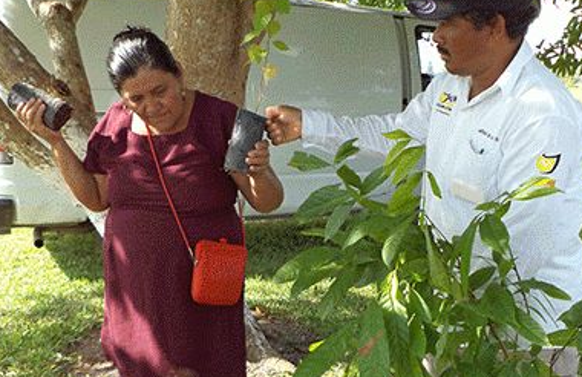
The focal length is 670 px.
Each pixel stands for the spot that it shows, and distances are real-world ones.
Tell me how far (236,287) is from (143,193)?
46 centimetres

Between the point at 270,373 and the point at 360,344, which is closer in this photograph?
the point at 360,344

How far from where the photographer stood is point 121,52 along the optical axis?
2217 millimetres

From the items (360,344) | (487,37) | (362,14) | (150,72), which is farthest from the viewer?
(362,14)

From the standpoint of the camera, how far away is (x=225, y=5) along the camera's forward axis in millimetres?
3281

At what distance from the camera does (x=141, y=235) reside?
2.41m

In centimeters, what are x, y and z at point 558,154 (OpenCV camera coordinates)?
(67, -9, 165)

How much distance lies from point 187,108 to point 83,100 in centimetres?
122

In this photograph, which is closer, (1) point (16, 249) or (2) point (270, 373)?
(2) point (270, 373)

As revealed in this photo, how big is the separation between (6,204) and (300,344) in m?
2.84

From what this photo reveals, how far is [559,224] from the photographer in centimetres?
170

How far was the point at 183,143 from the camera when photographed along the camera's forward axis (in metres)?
2.34

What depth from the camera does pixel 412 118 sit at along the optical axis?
234 cm

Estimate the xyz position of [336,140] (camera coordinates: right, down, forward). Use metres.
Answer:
(0.15, -0.16, 2.22)

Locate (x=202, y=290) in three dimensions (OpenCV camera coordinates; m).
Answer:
(-0.30, 0.35, 2.33)

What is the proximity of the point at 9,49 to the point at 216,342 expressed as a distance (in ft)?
5.48

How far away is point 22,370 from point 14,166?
2.18 meters

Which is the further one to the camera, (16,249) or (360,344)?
(16,249)

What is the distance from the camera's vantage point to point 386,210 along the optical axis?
3.85 feet

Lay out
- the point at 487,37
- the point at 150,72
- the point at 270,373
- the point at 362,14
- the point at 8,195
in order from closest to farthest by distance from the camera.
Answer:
the point at 487,37, the point at 150,72, the point at 270,373, the point at 8,195, the point at 362,14

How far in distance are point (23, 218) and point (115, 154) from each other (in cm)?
373

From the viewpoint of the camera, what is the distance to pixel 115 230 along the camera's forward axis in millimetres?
2470

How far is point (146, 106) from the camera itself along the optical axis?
2.25 m
